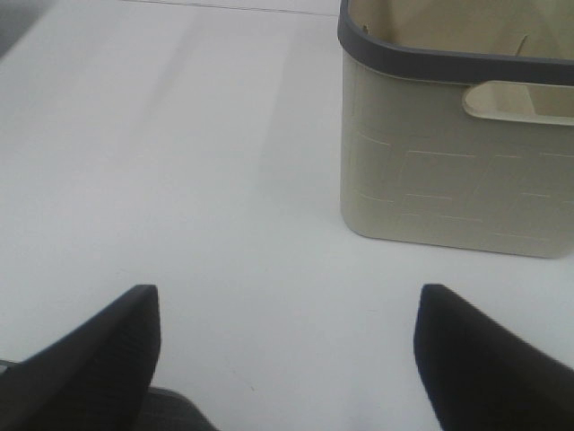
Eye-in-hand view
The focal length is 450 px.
Q: What is the lateral distance, with direction, from the gripper tips to the beige basket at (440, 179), in inches? Round it. Leave out the unit. Count right as positive.
A: 5
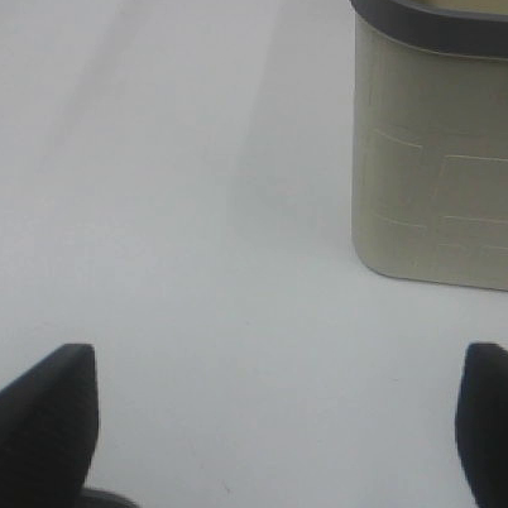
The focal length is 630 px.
Q: What is the lateral distance, with direction, from the gripper tips to the beige basket at (506, 185), in inches? Round it. Leave out the unit. Use signs: + is right.
A: 5
